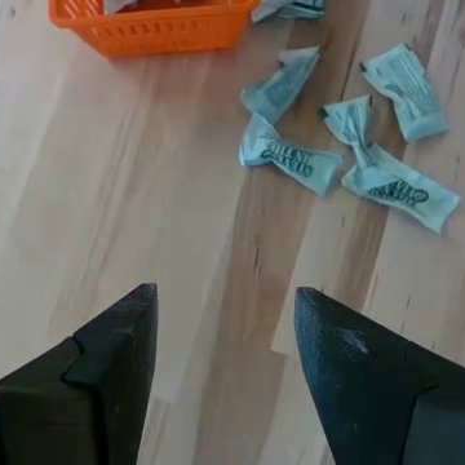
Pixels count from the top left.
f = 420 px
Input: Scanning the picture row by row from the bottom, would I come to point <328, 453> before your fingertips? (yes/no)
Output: yes
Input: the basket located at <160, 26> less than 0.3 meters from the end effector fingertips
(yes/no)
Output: yes
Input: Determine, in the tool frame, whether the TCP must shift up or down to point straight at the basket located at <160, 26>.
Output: up
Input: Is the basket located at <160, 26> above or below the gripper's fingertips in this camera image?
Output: above
